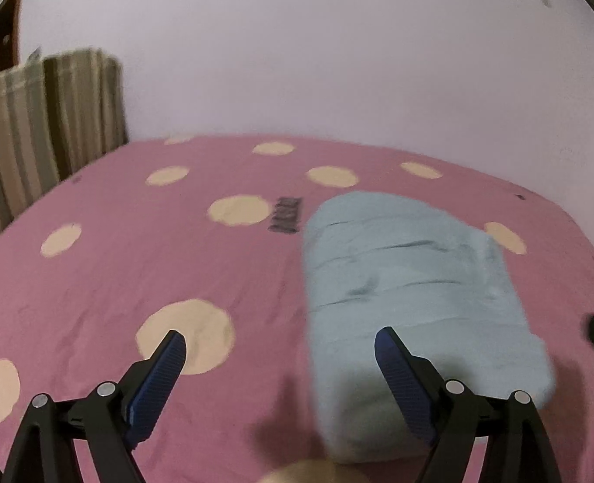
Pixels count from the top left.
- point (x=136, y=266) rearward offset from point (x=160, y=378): 24.7 cm
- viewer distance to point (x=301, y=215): 44.2 cm
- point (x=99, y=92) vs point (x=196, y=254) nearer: point (x=196, y=254)
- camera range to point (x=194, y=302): 28.1 cm
